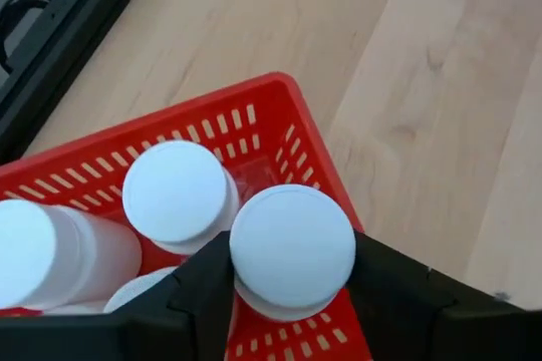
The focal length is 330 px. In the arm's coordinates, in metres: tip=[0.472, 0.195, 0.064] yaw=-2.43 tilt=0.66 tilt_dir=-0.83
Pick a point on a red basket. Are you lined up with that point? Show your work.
Red basket: pixel (249, 120)
Spot straight below the gripper: (285, 240)
Gap right in the picture: about -0.014 m
Gap up in the picture: about 0.061 m
Picture right, in the arm's axes = (cos(yaw), sin(yaw)) = (cos(-2.43), sin(-2.43)) = (-0.757, -0.653)
Picture up, in the arm's axes = (-sin(yaw), cos(yaw)) = (0.653, -0.757)
Move = gap right * picture right + gap up * picture up = -0.014 * (-0.757, -0.653) + 0.061 * (0.653, -0.757) = (0.050, -0.037) m
New position = tip + move = (0.472, 0.195) + (0.050, -0.037) = (0.522, 0.158) m
Length of the move = sqrt(0.050^2 + (-0.037)^2) = 0.062 m
Lined up (within 0.02 m)? 0.062 >= 0.02, so no
